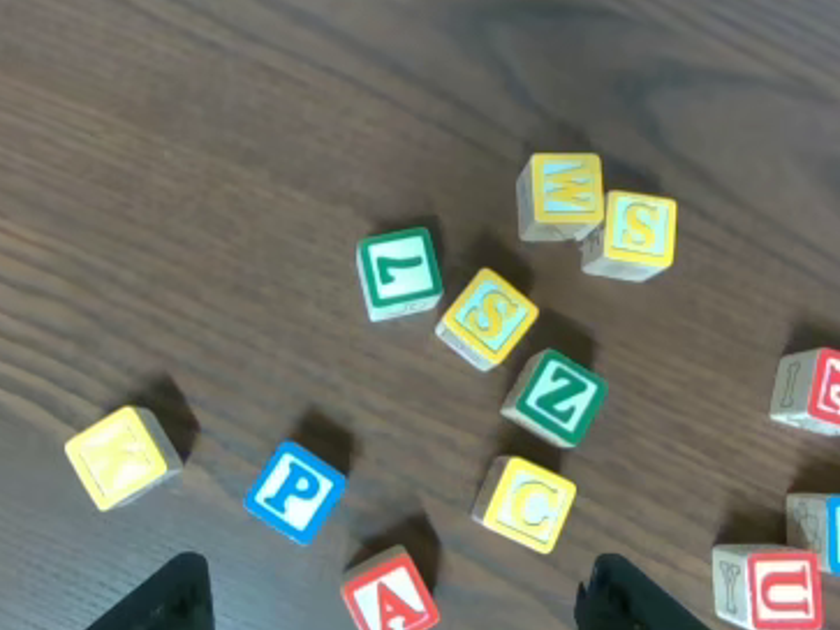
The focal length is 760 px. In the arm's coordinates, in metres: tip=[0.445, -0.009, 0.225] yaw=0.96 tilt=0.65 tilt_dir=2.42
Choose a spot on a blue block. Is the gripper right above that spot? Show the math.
Blue block: at (297, 492)
Going straight down, the gripper lands at: (343, 510)
Offset right in the image: about -0.019 m
Offset up in the image: about 0.009 m
Image right, in the arm's axes = (cos(yaw), sin(yaw)) = (cos(0.96), sin(0.96)) = (0.574, 0.819)
Image up, in the arm's axes = (-sin(yaw), cos(yaw)) = (-0.819, 0.574)
Move = offset right * image right + offset up * image up = -0.019 * (0.574, 0.819) + 0.009 * (-0.819, 0.574) = (-0.018, -0.010) m
Goal = tip + move = (0.445, -0.009) + (-0.018, -0.010) = (0.427, -0.019) m
Length of the move = sqrt((-0.018)^2 + (-0.010)^2) = 0.021 m
Lined up (within 0.02 m)? 0.021 >= 0.02, so no
